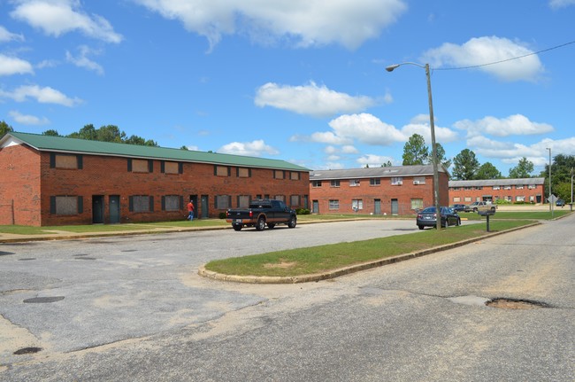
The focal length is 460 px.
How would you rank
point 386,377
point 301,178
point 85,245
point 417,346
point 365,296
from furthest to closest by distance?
point 301,178, point 85,245, point 365,296, point 417,346, point 386,377

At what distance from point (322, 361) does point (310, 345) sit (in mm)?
575

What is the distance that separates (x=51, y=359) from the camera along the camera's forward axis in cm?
525

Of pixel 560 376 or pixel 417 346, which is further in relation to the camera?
pixel 417 346

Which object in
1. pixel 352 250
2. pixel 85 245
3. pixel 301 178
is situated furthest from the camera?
pixel 301 178

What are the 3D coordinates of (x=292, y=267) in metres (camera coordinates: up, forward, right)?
(-1.91, 11.61, 0.12)

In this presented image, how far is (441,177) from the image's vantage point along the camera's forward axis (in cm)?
6669

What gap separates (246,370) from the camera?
4.86 m

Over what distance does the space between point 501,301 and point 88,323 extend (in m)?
6.84

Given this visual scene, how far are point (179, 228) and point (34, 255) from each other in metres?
15.3

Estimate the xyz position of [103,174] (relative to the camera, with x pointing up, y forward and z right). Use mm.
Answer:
(1309, 36000, -14294)

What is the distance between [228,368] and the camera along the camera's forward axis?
4.91 m

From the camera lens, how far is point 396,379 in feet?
15.0

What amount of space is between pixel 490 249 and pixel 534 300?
9.96 m

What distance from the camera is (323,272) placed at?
10992 millimetres

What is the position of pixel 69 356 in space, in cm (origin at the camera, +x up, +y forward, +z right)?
(-191, 534, -252)

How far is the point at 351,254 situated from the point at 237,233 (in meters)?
14.0

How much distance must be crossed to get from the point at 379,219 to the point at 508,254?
35051 millimetres

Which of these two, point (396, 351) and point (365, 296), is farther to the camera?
point (365, 296)

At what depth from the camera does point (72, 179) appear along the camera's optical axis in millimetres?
34031

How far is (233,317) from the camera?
717cm

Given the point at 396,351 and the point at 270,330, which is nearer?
the point at 396,351

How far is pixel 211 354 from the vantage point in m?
5.39
